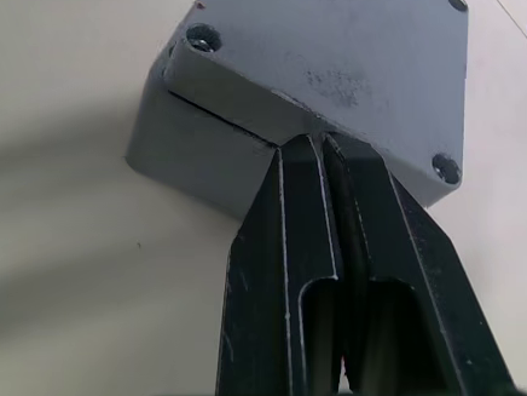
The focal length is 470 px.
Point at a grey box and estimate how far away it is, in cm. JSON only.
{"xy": [313, 33], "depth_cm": 11.5}
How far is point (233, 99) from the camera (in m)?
0.10
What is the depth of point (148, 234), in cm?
13.0
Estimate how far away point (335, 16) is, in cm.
12.2
